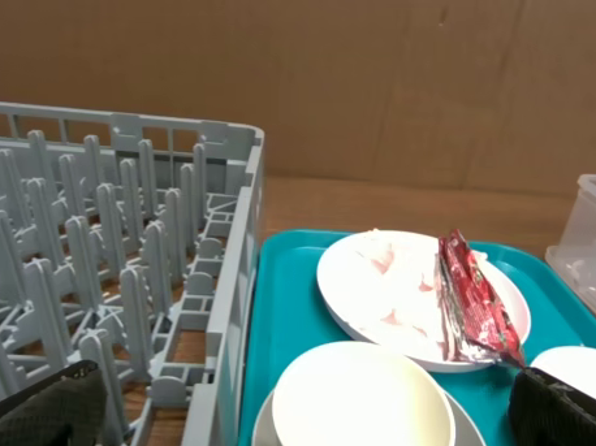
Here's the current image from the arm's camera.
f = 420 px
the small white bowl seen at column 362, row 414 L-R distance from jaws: right: 2 centimetres
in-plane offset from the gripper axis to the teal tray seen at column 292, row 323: left: 1 centimetre and down: 15 centimetres
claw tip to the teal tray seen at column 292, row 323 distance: 26 centimetres
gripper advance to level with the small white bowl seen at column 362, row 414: 6 centimetres
